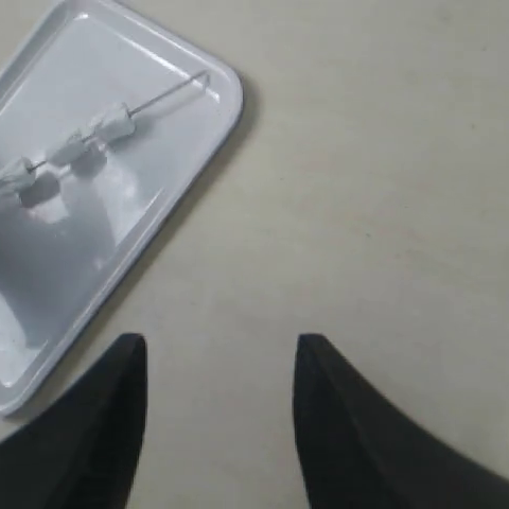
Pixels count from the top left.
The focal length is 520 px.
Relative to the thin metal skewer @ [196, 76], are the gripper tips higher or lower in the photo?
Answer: Lower.
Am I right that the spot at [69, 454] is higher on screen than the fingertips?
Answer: No.
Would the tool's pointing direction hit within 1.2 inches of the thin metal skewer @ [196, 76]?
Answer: No.
